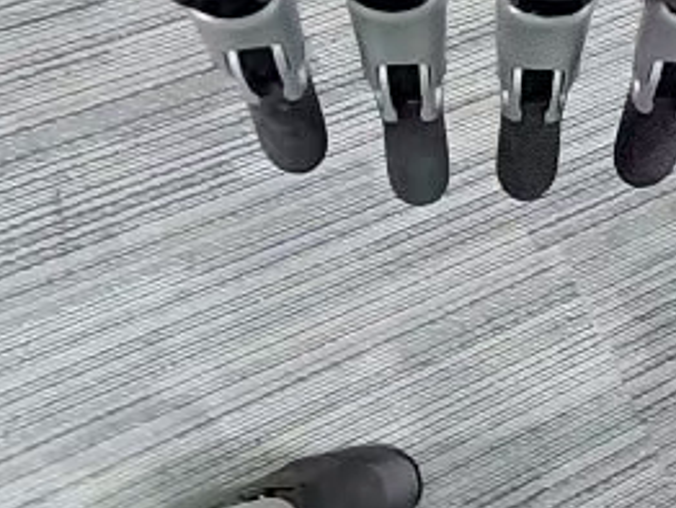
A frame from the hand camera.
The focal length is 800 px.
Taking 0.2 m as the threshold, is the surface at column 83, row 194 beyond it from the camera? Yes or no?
Yes
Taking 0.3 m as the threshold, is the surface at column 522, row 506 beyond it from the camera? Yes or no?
Yes
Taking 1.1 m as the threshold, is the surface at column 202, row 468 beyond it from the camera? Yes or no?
No
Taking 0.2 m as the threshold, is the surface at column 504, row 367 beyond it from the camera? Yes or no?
Yes
